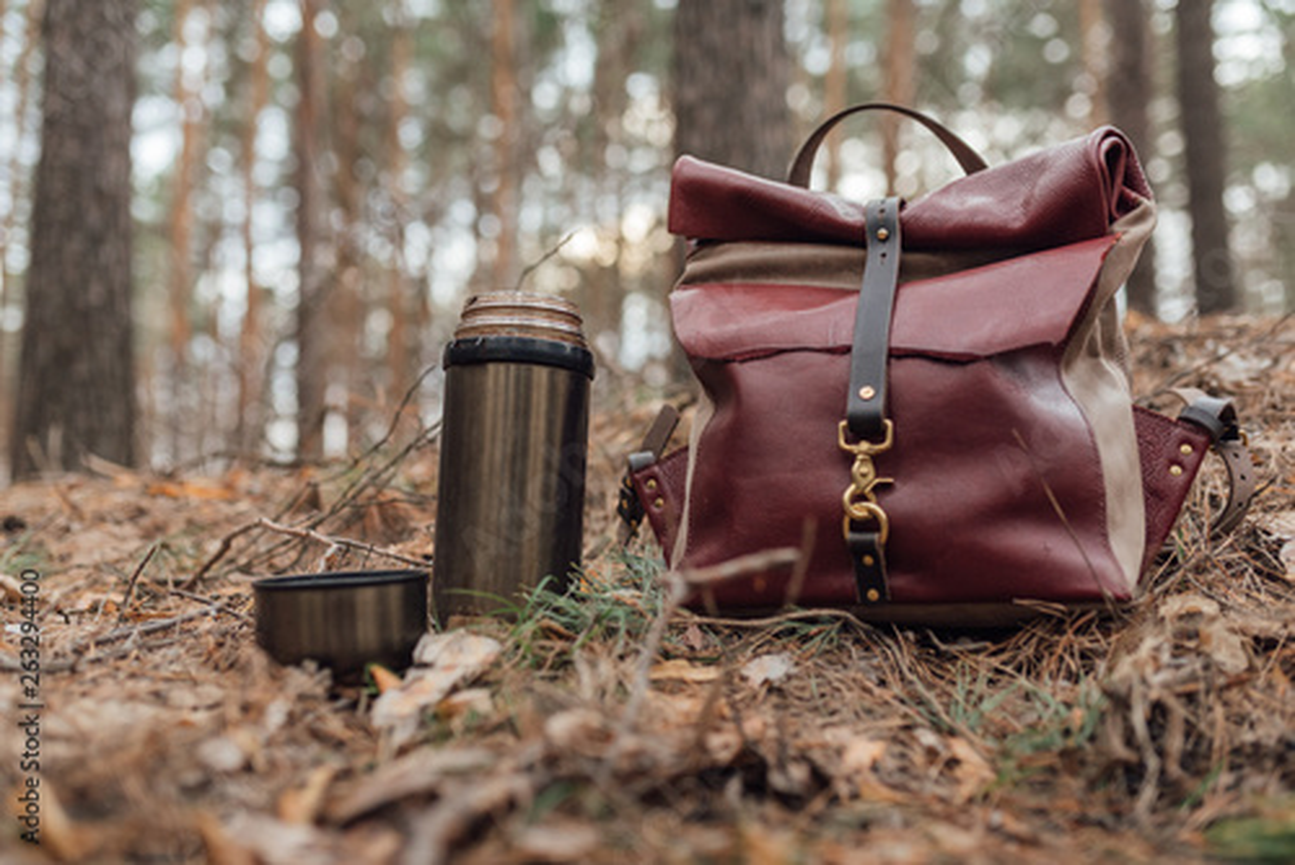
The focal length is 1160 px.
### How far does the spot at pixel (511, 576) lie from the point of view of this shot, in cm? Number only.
83.8

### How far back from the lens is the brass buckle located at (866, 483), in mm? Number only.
788

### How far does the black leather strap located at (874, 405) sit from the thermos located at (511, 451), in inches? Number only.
10.3

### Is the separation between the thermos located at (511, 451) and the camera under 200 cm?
yes

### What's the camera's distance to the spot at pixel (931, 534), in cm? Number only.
78.0

